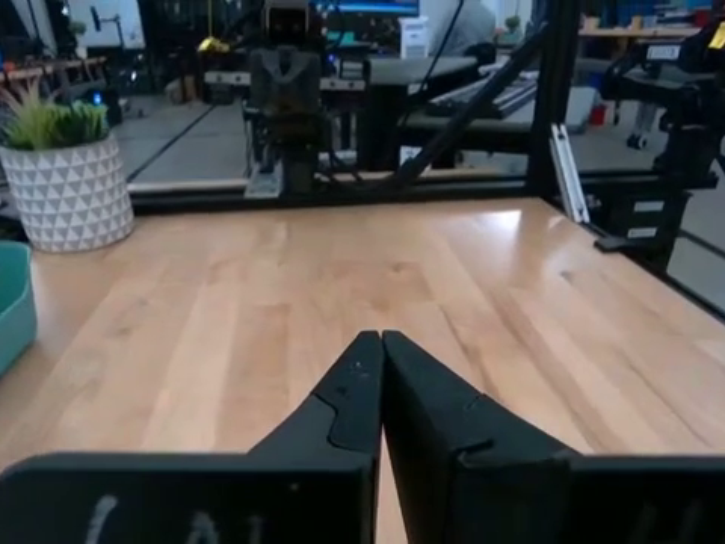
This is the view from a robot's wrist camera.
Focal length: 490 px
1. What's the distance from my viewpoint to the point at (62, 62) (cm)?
485 cm
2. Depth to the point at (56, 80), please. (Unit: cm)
493 cm
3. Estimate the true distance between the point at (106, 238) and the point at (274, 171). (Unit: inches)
12 in
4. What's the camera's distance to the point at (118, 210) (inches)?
24 in
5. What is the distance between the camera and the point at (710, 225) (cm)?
300 cm
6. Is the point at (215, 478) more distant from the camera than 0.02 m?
Yes
